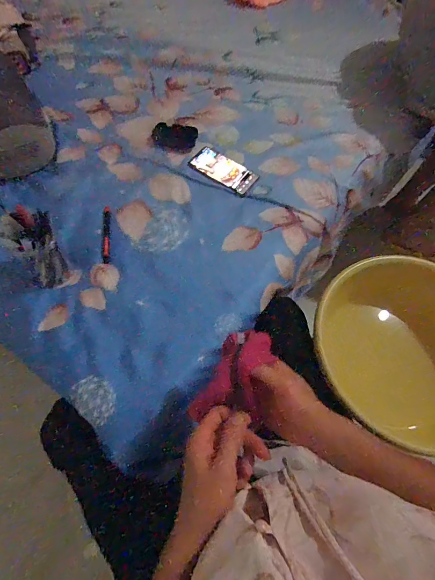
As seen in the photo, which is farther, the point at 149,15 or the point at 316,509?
the point at 149,15

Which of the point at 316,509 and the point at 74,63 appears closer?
the point at 316,509

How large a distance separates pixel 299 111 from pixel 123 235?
566mm

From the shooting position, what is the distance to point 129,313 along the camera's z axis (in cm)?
60.0

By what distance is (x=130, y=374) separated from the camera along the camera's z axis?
55.2cm

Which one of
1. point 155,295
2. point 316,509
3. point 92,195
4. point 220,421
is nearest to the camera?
point 316,509

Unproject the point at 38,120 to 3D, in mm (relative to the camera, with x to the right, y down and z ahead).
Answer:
(-451, -429, 817)

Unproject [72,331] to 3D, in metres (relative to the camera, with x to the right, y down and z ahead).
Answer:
(-0.261, 0.074, 0.581)

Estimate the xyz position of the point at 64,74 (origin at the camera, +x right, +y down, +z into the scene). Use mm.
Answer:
(-422, -595, 894)

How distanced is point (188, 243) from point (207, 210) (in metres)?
0.096

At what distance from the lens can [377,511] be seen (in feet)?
0.911

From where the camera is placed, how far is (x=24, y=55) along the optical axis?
88.3 cm

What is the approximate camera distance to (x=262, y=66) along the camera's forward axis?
0.934 m

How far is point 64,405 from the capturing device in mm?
517

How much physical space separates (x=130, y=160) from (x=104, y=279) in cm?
32.2

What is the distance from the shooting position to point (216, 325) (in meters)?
0.602

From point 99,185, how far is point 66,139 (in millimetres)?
186

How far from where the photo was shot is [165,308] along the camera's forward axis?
0.617m

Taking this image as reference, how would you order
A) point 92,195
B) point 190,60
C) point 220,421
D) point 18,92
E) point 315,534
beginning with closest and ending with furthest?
1. point 315,534
2. point 220,421
3. point 92,195
4. point 18,92
5. point 190,60

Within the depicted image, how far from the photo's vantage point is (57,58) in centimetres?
91.2

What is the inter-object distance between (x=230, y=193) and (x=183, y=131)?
226mm

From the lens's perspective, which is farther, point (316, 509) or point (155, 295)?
point (155, 295)

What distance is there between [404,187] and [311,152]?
0.283m
